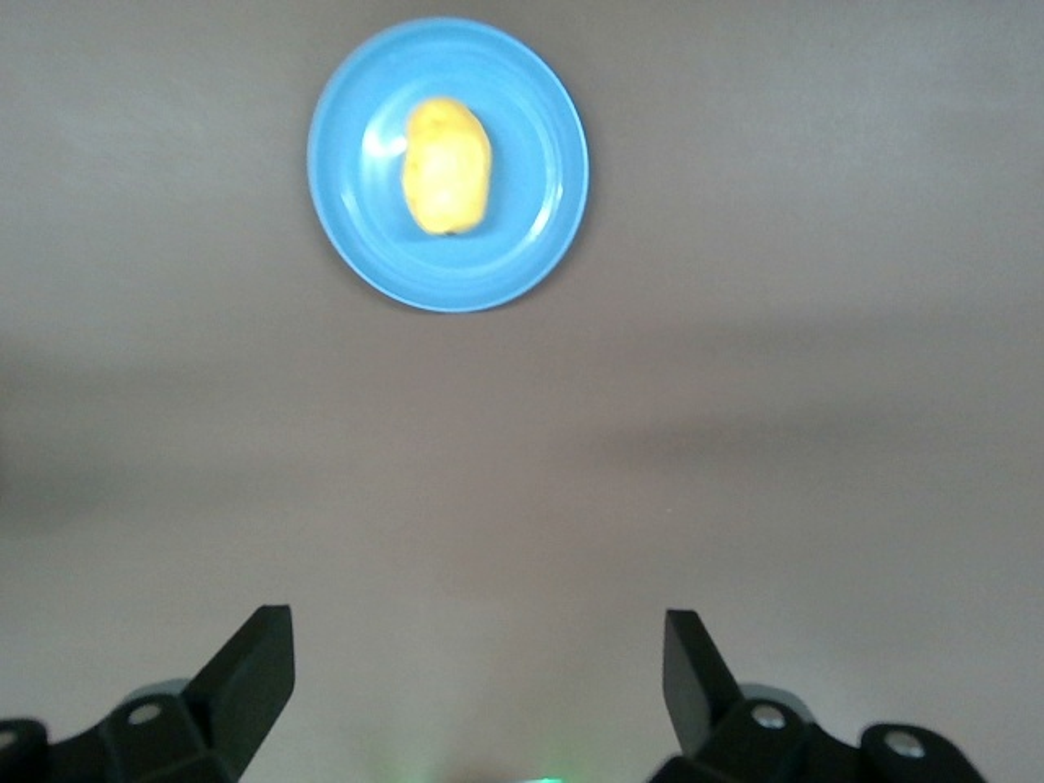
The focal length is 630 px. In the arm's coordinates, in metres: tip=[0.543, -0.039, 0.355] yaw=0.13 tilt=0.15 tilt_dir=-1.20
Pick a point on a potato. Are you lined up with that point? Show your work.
Potato: at (446, 165)
Where the gripper would land: (491, 351)
Error right in the picture ~ -0.025 m
Error up in the picture ~ 0.138 m
Picture right, in the arm's axes = (cos(yaw), sin(yaw)) = (cos(0.13), sin(0.13)) = (0.992, 0.130)
Picture up, in the arm's axes = (-sin(yaw), cos(yaw)) = (-0.130, 0.992)
Move = error right * picture right + error up * picture up = -0.025 * (0.992, 0.130) + 0.138 * (-0.130, 0.992) = (-0.043, 0.134) m
Goal = tip + move = (0.543, -0.039) + (-0.043, 0.134) = (0.500, 0.095) m
Length of the move = sqrt((-0.043)**2 + 0.134**2) = 0.141 m
Lined up (within 0.02 m)? 0.141 >= 0.02, so no
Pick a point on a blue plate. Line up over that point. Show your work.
Blue plate: at (537, 211)
Where the gripper would land: (491, 351)
Error right in the picture ~ 0.037 m
Error up in the picture ~ 0.109 m
Picture right, in the arm's axes = (cos(yaw), sin(yaw)) = (cos(0.13), sin(0.13)) = (0.992, 0.130)
Picture up, in the arm's axes = (-sin(yaw), cos(yaw)) = (-0.130, 0.992)
Move = error right * picture right + error up * picture up = 0.037 * (0.992, 0.130) + 0.109 * (-0.130, 0.992) = (0.023, 0.113) m
Goal = tip + move = (0.543, -0.039) + (0.023, 0.113) = (0.566, 0.074) m
Length of the move = sqrt(0.023**2 + 0.113**2) = 0.115 m
Lined up already (within 0.02 m)? 0.115 >= 0.02, so no
